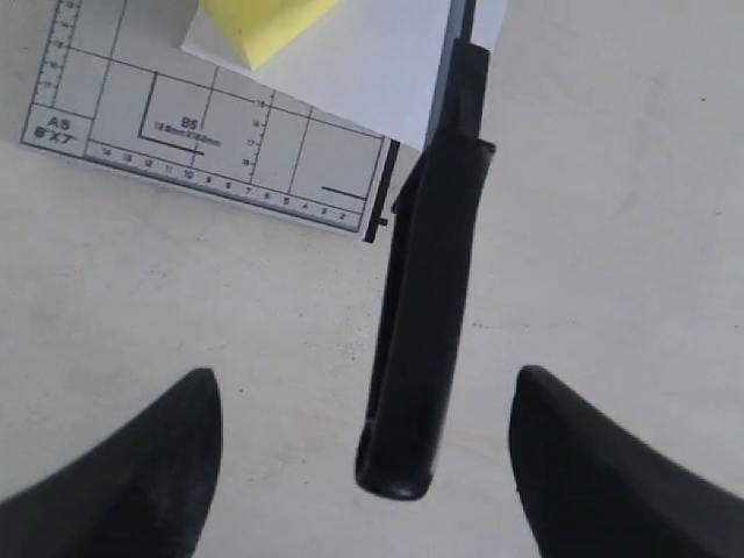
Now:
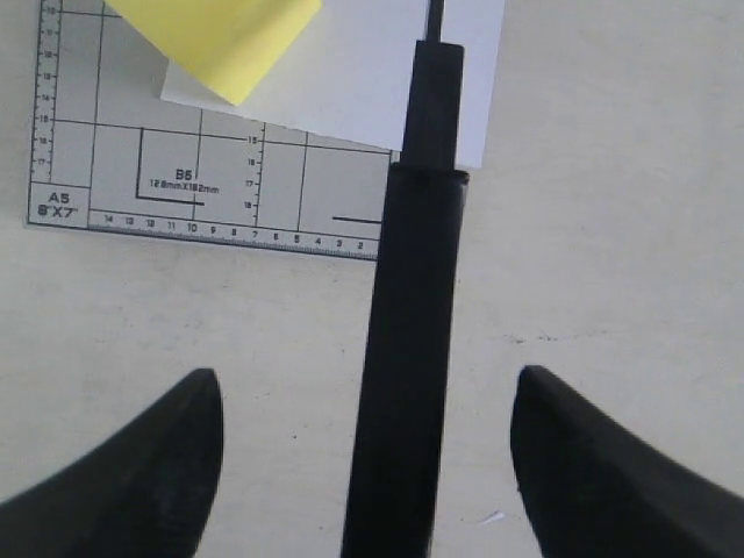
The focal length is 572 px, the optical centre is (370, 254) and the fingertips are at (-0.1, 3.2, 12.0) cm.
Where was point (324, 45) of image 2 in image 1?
[341, 33]
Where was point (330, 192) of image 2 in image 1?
[324, 163]
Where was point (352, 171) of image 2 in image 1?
[346, 148]
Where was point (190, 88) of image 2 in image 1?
[212, 45]
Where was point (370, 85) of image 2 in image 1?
[375, 75]
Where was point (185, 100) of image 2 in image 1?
[204, 54]
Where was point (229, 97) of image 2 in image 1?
[251, 59]
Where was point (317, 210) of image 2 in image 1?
[309, 178]
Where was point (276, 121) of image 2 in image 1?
[285, 90]
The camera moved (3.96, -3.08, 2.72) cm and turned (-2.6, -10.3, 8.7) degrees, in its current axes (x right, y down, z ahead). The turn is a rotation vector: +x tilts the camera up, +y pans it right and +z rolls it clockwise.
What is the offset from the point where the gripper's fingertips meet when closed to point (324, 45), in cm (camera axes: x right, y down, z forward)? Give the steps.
In image 1: (341, 33)
Lens distortion: small
Corrected for the turn = (341, 33) rotated by (2.6, 10.3, -8.7) degrees = (408, 1)
Disparity in x = 408 − 324 = 84 px
Pixels from centre = 408 − 370 = 38 px
Depth = (focal length × move right − pixels from centre × move ahead) ÷ disparity = (572 × 3.96 − 38 × 2.72) ÷ 84 = (2265.12 − 103.36) ÷ 84 = 2161.76 ÷ 84 = 25.7 cm
Right of the camera = (x − centre x) × depth ÷ focal length = (324 − 370) × 25.7 ÷ 572 = -2.1 cm
Down from the camera = (y − centre y) × depth ÷ focal length = (45 − 254) × 25.7 ÷ 572 = -9.4 cm
From the fingertips = (right, down, depth) − fingertips = (-2.1, -9.4, 25.7) − (-0.1, 3.2, 12.0) = (-2.0, -12.6, 13.7) cm
Between the fingers? no
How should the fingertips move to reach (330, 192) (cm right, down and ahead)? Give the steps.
In image 1: (324, 163)
Lens distortion: small
Corrected for the turn = (324, 163) rotated by (2.6, 10.3, -8.7) degrees = (411, 137)
Disparity in x = 411 − 330 = 81 px
Pixels from centre = 411 − 370 = 41 px
Depth = (focal length × move right − pixels from centre × move ahead) ÷ disparity = (572 × 3.96 − 41 × 2.72) ÷ 81 = (2265.12 − 111.52) ÷ 81 = 2153.6 ÷ 81 = 26.6 cm
Right of the camera = (x − centre x) × depth ÷ focal length = (330 − 370) × 26.6 ÷ 572 = -1.9 cm
Down from the camera = (y − centre y) × depth ÷ focal length = (192 − 254) × 26.6 ÷ 572 = -2.9 cm
From the fingertips = (right, down, depth) − fingertips = (-1.9, -2.9, 26.6) − (-0.1, 3.2, 12.0) = (-1.8, -6.1, 14.6) cm
Between the fingers? no
